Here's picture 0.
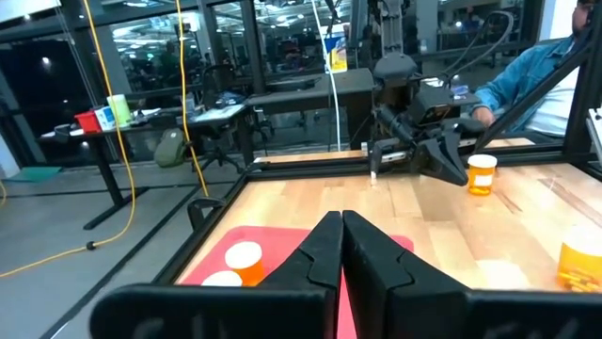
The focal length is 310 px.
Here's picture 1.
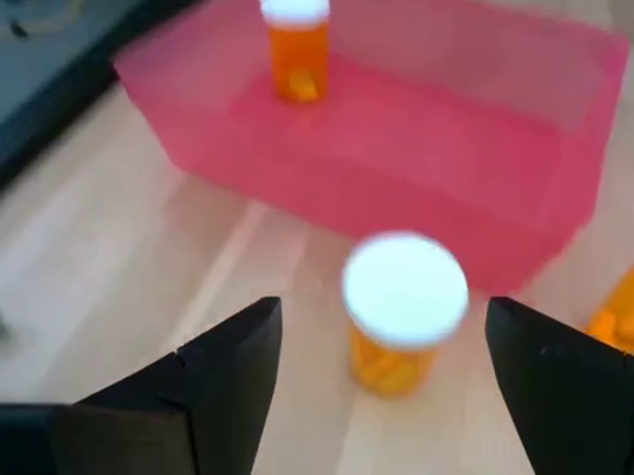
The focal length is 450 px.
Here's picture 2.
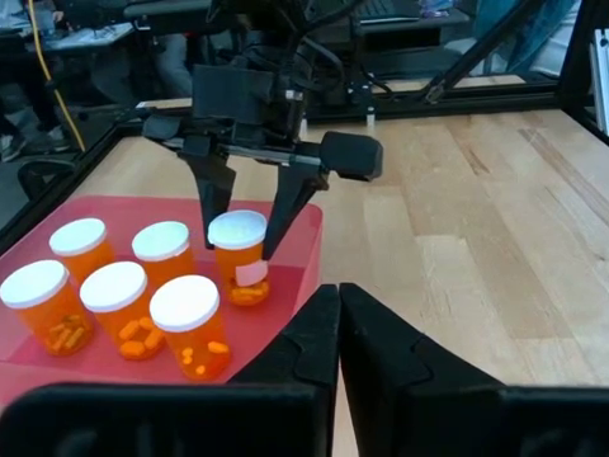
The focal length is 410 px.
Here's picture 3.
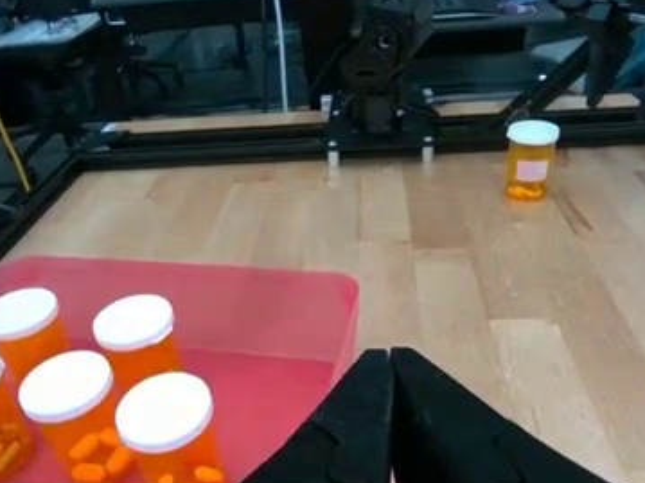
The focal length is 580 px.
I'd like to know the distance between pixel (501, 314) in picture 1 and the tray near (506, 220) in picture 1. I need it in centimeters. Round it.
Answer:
~10 cm
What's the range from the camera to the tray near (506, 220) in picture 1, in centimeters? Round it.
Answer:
~19 cm
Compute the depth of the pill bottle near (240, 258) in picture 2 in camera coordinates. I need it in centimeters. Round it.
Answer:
~32 cm
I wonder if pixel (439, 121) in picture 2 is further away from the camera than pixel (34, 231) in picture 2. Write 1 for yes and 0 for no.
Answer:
1
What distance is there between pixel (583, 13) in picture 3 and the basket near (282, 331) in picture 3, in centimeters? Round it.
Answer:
~39 cm
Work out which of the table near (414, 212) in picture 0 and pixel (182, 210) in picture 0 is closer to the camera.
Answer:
The table near (414, 212) in picture 0
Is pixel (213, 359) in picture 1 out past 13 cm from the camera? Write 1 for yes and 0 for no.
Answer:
0
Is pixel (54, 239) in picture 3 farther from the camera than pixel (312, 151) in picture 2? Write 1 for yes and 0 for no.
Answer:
1
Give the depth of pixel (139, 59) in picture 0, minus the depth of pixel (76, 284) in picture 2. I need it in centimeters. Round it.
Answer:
305 cm
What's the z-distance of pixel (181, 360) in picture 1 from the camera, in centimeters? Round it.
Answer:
~7 cm
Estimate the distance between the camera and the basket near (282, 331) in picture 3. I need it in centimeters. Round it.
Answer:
~39 cm
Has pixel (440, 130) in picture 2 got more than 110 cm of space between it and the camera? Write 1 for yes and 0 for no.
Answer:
0
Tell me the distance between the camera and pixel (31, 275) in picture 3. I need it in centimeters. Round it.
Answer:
~41 cm
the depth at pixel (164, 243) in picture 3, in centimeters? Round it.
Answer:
~55 cm
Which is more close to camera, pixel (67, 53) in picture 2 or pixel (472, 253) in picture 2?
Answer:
Pixel (472, 253) in picture 2
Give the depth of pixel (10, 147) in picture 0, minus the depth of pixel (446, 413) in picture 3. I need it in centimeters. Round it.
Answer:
349 cm
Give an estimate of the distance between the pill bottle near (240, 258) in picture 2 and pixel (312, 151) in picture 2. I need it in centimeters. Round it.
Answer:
~10 cm
